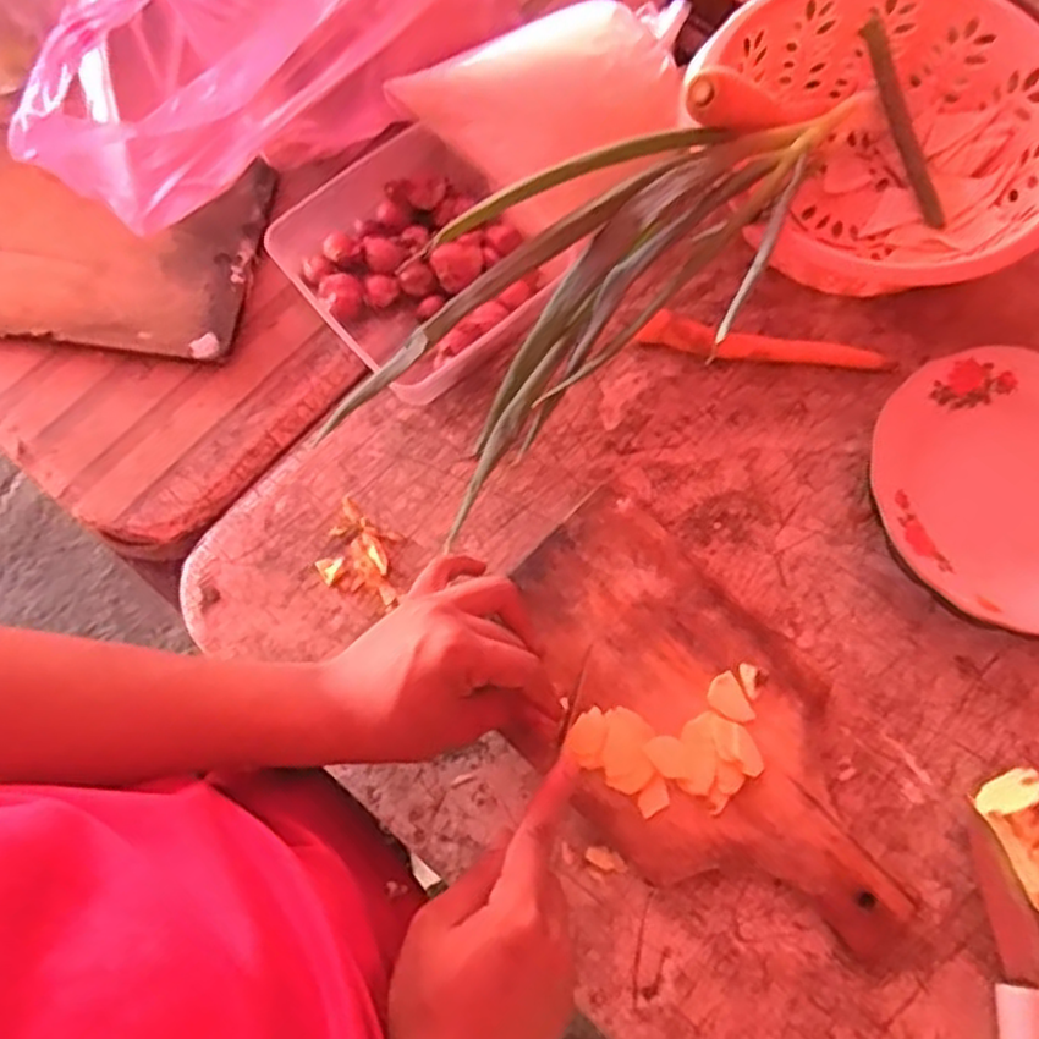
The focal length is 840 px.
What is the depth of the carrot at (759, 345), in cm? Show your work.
Edges: (647, 323), (885, 369)
True size ≈ 16.9 cm
Apparent size = √((885 - 647)² + (369 - 323)²) = 242 px
Depth = focal length · true size / apparent size = 840 · 16.9 / 242 = 58.7 cm
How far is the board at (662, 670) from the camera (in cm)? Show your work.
Edges: (517, 564), (898, 948)
True size ≈ 32.7 cm
Apparent size = √((898 - 517)² + (948 - 564)²) = 541 px
Depth = focal length · true size / apparent size = 840 · 32.7 / 541 = 50.8 cm
